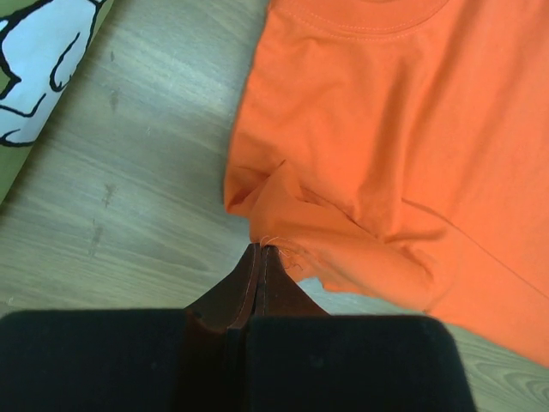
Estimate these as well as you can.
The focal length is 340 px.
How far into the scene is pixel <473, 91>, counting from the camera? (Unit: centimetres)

Approximately 26.0 cm

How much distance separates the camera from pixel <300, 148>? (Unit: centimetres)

Approximately 23.5 cm

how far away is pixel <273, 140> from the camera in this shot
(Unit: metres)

Approximately 0.229 m

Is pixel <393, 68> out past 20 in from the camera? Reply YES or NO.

NO

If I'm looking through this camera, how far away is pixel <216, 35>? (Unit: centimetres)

Approximately 21.1 cm

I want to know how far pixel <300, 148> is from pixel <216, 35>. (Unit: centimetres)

Approximately 9.0 cm

